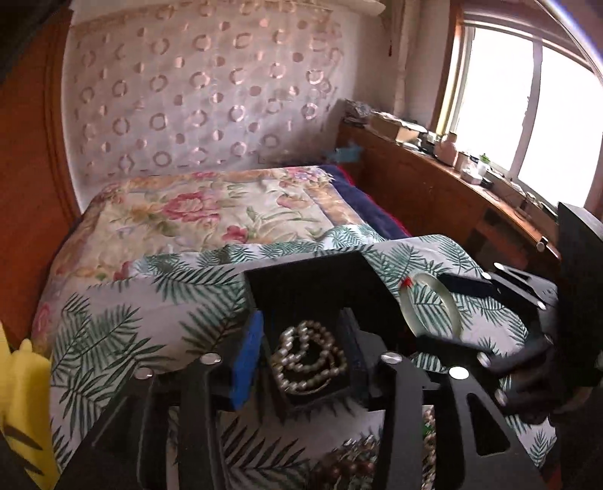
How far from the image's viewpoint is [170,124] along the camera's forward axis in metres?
1.372

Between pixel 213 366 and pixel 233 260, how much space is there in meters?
0.602

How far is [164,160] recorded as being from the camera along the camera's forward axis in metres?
1.537

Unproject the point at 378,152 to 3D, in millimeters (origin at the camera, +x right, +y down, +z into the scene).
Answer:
(604, -809, 1600)

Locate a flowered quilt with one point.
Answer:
[196, 204]

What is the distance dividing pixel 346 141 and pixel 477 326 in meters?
2.034

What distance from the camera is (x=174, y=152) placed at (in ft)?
5.050

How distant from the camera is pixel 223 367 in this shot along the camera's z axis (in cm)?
7.4

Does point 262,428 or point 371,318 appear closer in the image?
point 262,428

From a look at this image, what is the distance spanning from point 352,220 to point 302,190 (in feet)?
1.069

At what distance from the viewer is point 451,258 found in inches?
14.31

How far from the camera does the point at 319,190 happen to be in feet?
3.805

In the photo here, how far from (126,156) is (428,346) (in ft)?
6.916

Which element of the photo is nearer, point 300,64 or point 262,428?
point 262,428

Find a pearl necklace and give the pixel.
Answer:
(309,354)

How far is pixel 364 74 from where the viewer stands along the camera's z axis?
163.3 centimetres

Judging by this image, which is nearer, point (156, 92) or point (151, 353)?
point (151, 353)

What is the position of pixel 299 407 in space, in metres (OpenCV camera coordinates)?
(-0.001, 0.096, 0.125)

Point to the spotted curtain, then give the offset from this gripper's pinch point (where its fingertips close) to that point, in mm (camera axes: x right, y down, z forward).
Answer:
[196,87], offset (-789, -1310, 1140)

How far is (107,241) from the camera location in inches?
24.11
